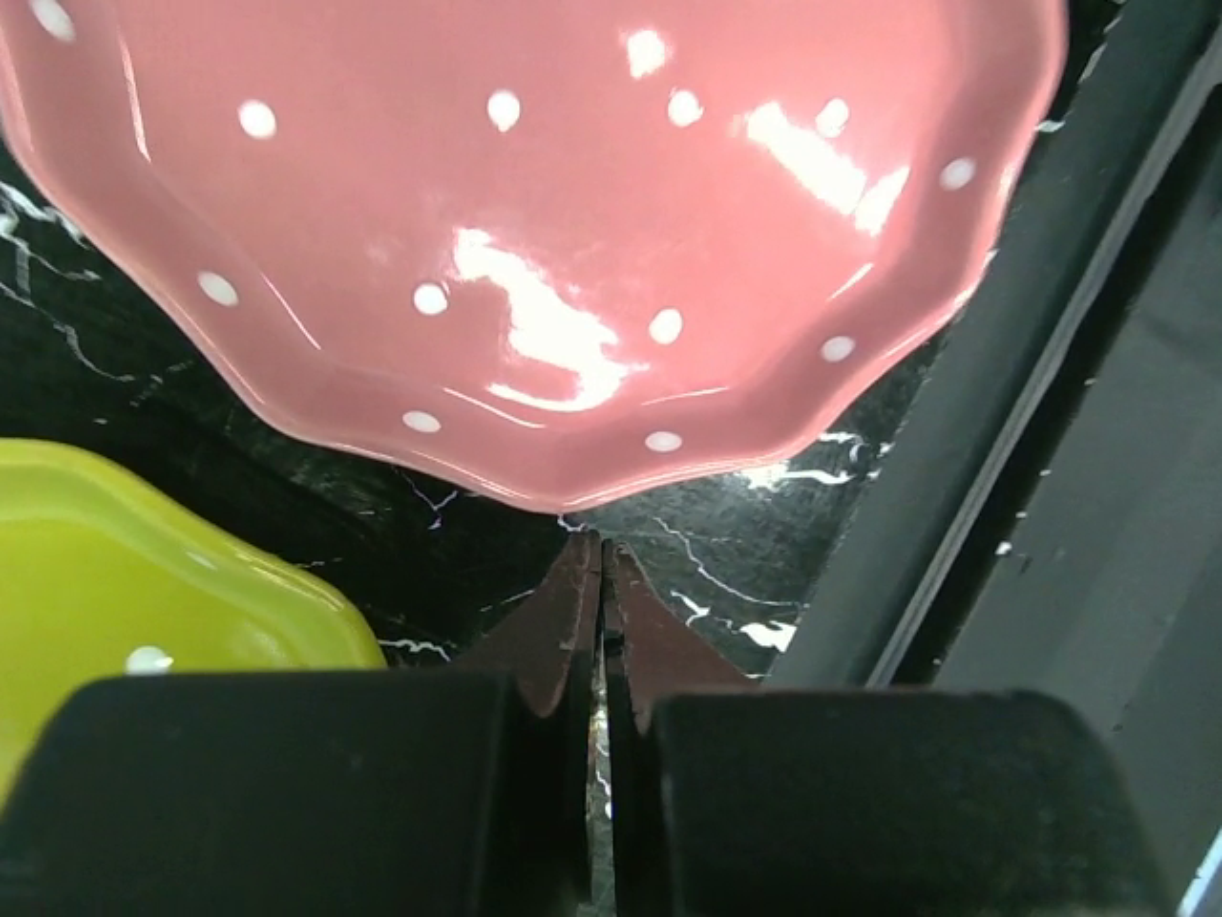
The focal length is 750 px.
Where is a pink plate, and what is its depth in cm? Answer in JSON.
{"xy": [566, 253], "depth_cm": 14.9}
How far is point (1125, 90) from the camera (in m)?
0.187
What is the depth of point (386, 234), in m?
0.141
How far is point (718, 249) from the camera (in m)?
0.155
